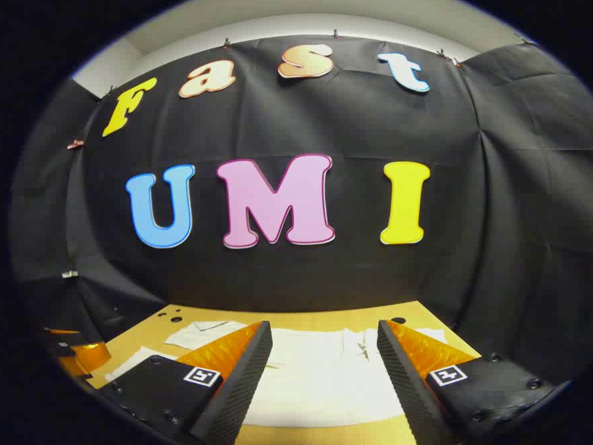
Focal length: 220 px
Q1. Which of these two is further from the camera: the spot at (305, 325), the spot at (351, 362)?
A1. The spot at (305, 325).

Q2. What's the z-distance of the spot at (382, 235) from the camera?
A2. 63.9 centimeters.

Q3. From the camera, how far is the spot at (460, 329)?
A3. 60.7 centimeters.

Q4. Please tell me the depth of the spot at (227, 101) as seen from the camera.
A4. 57.8 centimeters.

